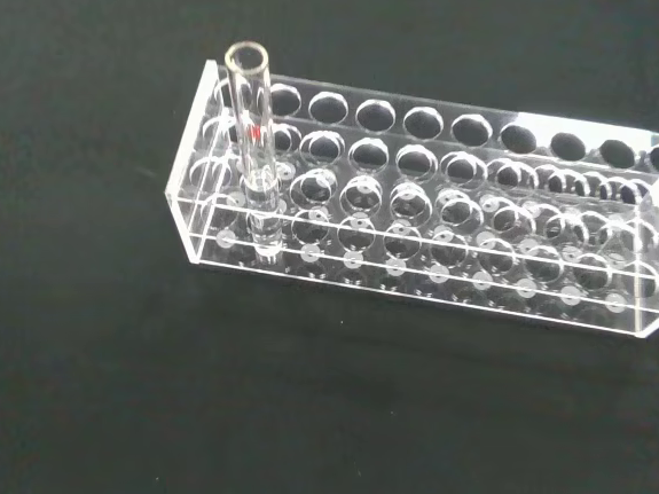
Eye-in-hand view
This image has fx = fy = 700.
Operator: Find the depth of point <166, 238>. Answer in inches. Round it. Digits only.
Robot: 15
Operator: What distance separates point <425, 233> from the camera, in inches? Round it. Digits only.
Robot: 14
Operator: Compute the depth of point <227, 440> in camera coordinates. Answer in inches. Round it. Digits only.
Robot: 14
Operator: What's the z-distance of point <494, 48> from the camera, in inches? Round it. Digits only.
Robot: 18
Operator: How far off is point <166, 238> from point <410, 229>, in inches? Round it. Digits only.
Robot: 6
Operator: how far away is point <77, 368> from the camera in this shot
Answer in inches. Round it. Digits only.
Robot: 14
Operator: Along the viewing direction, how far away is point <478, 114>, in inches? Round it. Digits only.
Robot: 14
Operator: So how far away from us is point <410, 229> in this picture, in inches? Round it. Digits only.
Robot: 13
